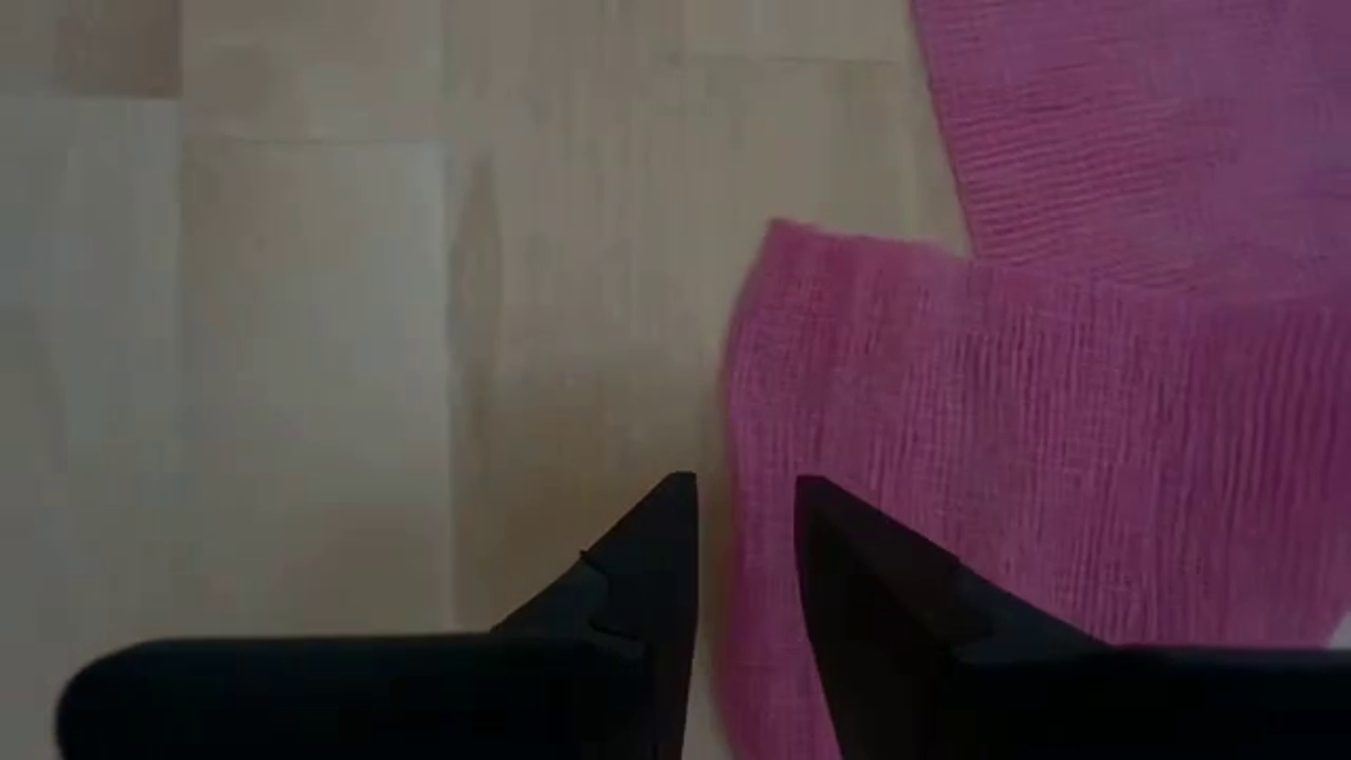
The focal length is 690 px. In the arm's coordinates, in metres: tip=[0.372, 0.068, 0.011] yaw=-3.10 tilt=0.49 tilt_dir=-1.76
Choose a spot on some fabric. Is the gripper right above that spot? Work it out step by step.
Fabric: pixel (1090, 425)
Where the gripper would land: (730, 494)
Gap right in the image ~ 0.072 m
Gap up in the image ~ 0.013 m
Image right, in the arm's axes = (cos(yaw), sin(yaw)) = (cos(-3.10), sin(-3.10)) = (-0.999, -0.042)
Image up, in the arm's axes = (-sin(yaw), cos(yaw)) = (0.042, -0.999)
Move = gap right * image right + gap up * image up = 0.072 * (-0.999, -0.042) + 0.013 * (0.042, -0.999) = (-0.071, -0.016) m
Target = tip + move = (0.372, 0.068) + (-0.071, -0.016) = (0.301, 0.052) m
Distance to move = sqrt((-0.071)**2 + (-0.016)**2) = 0.073 m
Lined up (within 0.02 m)? 0.073 >= 0.02, so no
